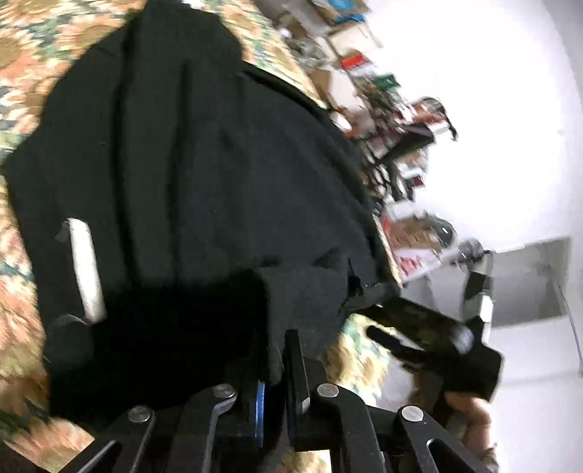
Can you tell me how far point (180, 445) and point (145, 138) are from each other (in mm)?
189

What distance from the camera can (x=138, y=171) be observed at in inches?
6.35

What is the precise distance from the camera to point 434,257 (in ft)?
7.731

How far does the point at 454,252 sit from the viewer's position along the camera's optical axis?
2537 mm

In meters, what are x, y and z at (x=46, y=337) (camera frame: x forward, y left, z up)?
(0.098, 0.137, -0.053)

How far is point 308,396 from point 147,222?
14.4 cm

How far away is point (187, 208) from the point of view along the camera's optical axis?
0.608 ft

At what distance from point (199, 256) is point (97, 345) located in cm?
9.4

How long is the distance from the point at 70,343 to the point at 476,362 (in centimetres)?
28.3

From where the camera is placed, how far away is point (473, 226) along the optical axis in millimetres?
2343

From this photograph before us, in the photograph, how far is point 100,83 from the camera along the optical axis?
5.58 inches

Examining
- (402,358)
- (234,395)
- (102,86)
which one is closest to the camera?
(234,395)

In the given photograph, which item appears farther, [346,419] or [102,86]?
[102,86]

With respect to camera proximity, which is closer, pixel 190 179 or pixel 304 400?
pixel 304 400

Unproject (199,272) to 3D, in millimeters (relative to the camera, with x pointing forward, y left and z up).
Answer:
(179, 64, -24)

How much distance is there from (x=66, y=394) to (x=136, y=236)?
0.363ft

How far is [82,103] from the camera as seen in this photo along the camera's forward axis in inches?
5.17

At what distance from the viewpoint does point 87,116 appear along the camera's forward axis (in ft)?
0.442

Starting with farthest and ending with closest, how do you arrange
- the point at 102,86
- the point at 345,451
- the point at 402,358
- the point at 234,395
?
the point at 402,358
the point at 102,86
the point at 234,395
the point at 345,451

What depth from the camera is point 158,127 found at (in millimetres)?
176

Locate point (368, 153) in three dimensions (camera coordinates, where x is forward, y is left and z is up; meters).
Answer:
(1.957, -0.591, 0.638)

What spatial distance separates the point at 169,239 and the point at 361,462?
0.552ft

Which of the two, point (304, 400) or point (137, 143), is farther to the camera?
point (137, 143)
